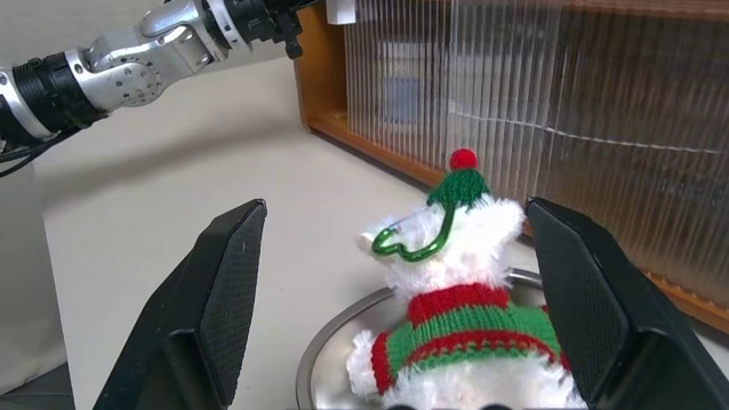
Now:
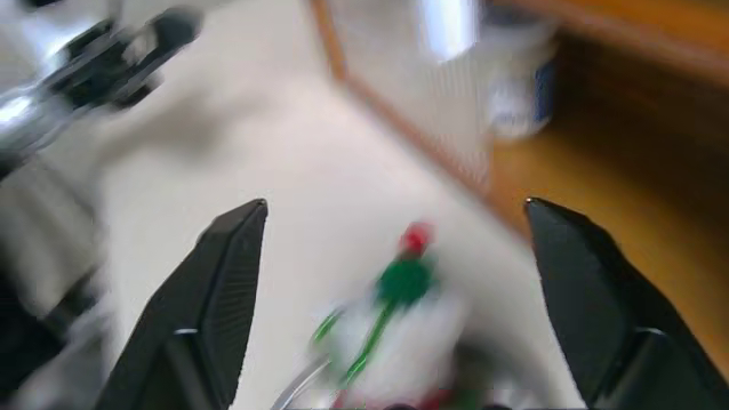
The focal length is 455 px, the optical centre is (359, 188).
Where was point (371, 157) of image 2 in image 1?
[358, 181]
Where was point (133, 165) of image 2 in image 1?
[99, 185]
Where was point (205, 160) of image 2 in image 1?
[183, 182]
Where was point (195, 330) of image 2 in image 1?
on the gripper
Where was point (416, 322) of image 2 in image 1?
[476, 223]
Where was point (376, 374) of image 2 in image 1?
[447, 263]
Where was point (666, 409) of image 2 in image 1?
on the gripper
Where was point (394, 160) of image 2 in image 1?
[381, 184]
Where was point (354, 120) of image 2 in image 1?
[336, 156]
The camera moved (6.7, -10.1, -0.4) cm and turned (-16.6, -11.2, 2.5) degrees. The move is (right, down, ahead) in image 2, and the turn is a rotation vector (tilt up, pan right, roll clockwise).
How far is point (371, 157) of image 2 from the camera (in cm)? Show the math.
Same point in image 1: (358, 181)
Lens distortion: small
With the camera's turn undone = (358, 181) rotated by (16.6, 11.2, -2.5) degrees = (447, 41)
Shift in y = 41 - 157 = -116 px
Pixels from centre = 41 - 188 = -147 px
Depth = (focal length * move down - pixels from centre * move ahead) / shift = (455 * (-10.1) - (-147) * (-0.4)) / (-116) = (-4595.5 - 58.8) / (-116) = -4654.3 / (-116) = 40.1 cm
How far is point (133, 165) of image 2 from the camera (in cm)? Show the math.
Same point in image 1: (99, 185)
Lens distortion: small
With the camera's turn undone = (99, 185) rotated by (16.6, 11.2, -2.5) degrees = (196, 64)
Shift in y = 64 - 165 = -101 px
Pixels from centre = 64 - 188 = -124 px
Depth = (focal length * move down - pixels from centre * move ahead) / shift = (455 * (-10.1) - (-124) * (-0.4)) / (-101) = (-4595.5 - 49.6) / (-101) = -4645.1 / (-101) = 46.0 cm
